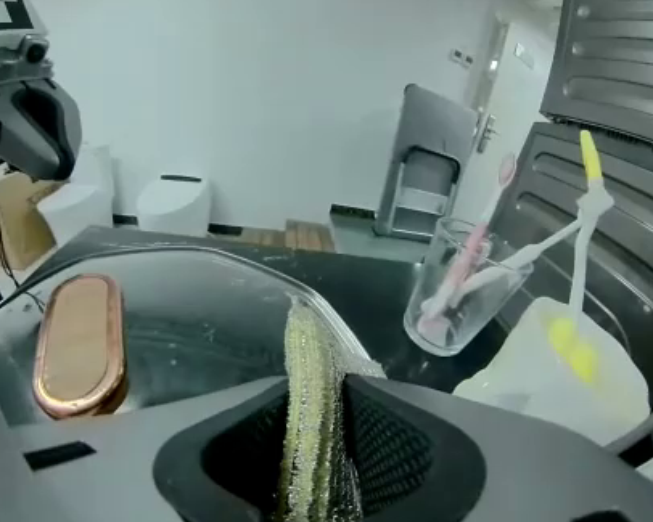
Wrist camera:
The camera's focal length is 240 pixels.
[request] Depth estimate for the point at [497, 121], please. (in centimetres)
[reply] 164.0 cm
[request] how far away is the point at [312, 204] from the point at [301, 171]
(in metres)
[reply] 0.292 m
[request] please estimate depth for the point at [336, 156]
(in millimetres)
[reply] 1750 mm
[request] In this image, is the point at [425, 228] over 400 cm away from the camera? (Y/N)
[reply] N
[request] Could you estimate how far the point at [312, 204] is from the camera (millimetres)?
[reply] 1947 mm
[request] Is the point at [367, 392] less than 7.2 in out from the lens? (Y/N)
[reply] Y
